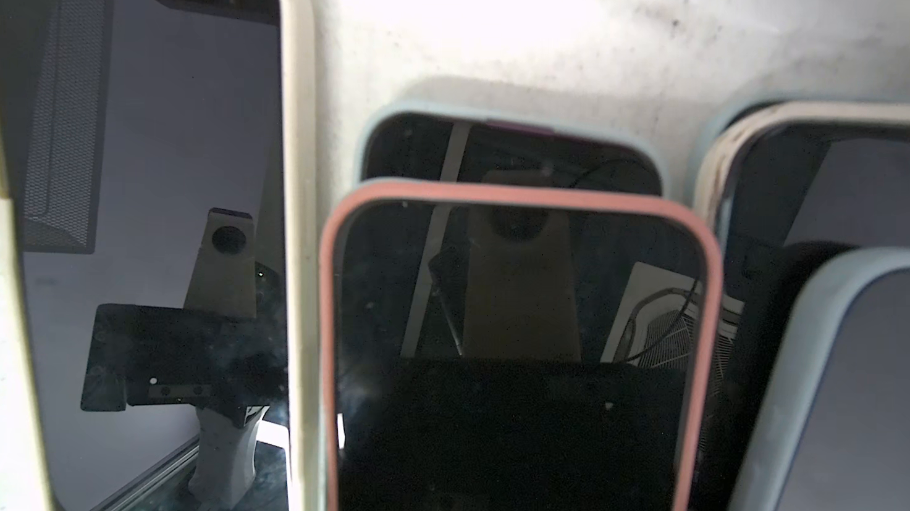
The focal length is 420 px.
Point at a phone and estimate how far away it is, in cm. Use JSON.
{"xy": [515, 398], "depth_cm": 8.4}
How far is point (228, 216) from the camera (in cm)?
10.3
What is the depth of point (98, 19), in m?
0.10
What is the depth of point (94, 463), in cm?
11.8
